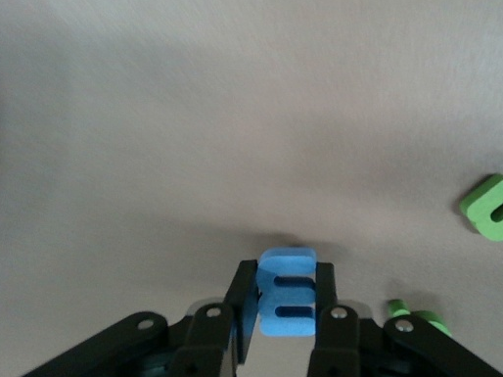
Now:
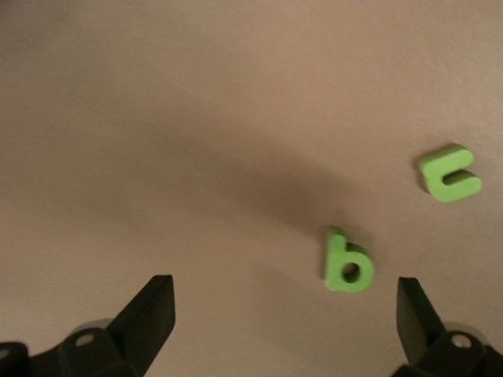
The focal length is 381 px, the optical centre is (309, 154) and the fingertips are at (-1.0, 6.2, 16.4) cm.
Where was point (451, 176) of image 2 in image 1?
[500, 211]
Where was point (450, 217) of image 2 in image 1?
out of view
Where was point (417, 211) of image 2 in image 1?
[475, 256]
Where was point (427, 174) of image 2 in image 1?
[473, 218]
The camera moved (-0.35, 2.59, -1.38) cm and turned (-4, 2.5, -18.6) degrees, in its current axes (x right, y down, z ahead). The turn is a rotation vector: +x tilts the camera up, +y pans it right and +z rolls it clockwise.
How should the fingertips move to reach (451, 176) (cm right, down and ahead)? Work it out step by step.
Match in image 1: (500, 211)
Lens distortion: small
With the camera's turn undone = (500, 211) rotated by (4, -2.5, 18.6) degrees = (455, 237)
Shift in y = 237 - 176 = 61 px
Pixels from centre = 237 - 154 = 83 px
Depth = (focal length × move down - pixels from centre × move ahead) / shift = (381 × 2.59 - 83 × (-1.38)) / 61 = (986.79 - (-114.54)) / 61 = 1101.33 / 61 = 18.1 cm
Right of the camera = (x - centre x) × depth / focal length = (451 - 309) × 18.1 / 381 = 6.7 cm
Down from the camera = (y - centre y) × depth / focal length = (176 - 154) × 18.1 / 381 = 1.0 cm
From the fingertips = (right, down, depth) - fingertips = (6.7, 1.0, 18.1) - (-1.0, 6.2, 16.4) = (7.7, -5.2, 1.7) cm
Between the fingers? no
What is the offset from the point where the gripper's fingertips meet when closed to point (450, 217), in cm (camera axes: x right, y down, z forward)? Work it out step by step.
Match in image 1: out of view, so can't triangulate
Estimated depth ≈ 19.2 cm
Right of the camera = (x - centre x) × depth / focal length = (450 - 309) × 19.2 / 381 = 7.1 cm
Down from the camera = (y - centre y) × depth / focal length = (217 - 154) × 19.2 / 381 = 3.2 cm
From the fingertips = (right, down, depth) - fingertips = (7.1, 3.2, 19.2) - (-1.0, 6.2, 16.4) = (8.1, -3.0, 2.8) cm
Between the fingers? no
